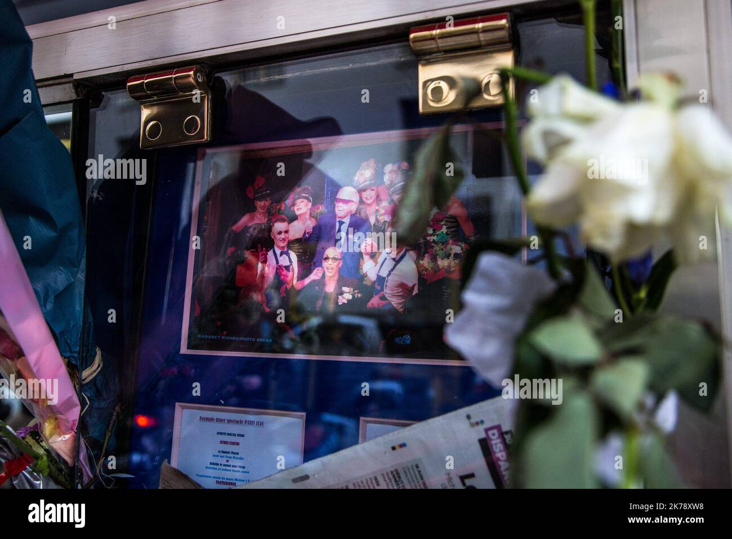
* **the newspaper at (418, 456) camera range:** 46.5 cm
* **camera range to the spot at pixel (275, 291):** 55.1 cm
* **camera depth of the spot at pixel (316, 105):** 55.8 cm
* **the spot at pixel (126, 437) camera depth:** 58.2 cm
* **lens-to-metal hinge plate at (461, 61) distance:** 50.2 cm
